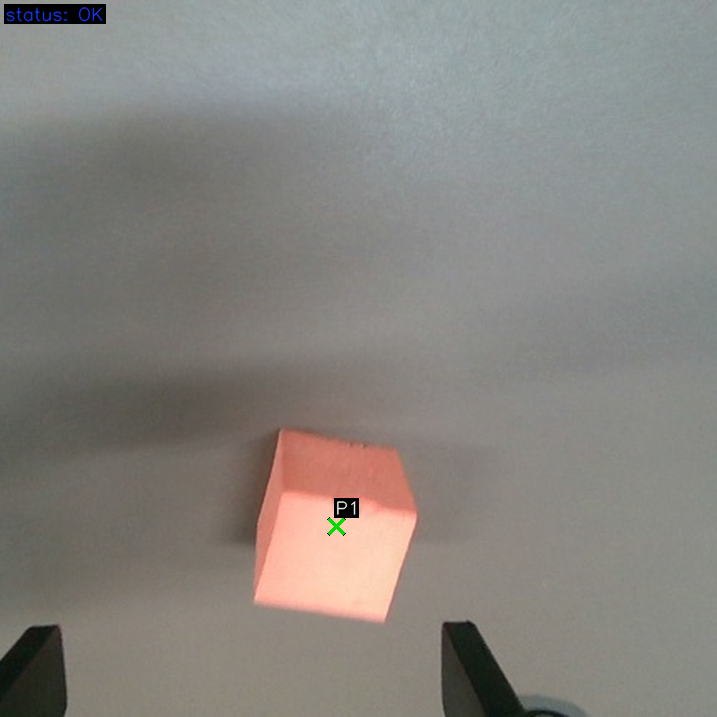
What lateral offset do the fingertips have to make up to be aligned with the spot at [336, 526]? 1.1 inches to the right
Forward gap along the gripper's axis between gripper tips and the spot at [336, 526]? 4.5 inches
